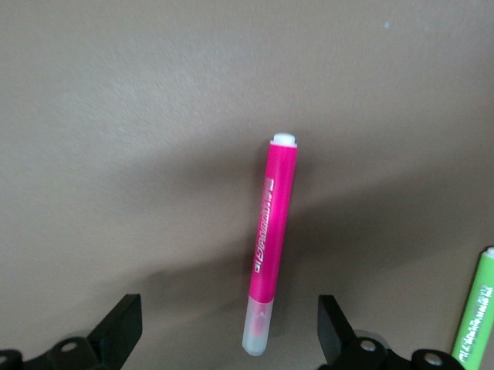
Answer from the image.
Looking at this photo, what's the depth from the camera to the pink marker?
16.1 centimetres.
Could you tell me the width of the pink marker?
1.5 centimetres.
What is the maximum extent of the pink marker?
13.2 centimetres.
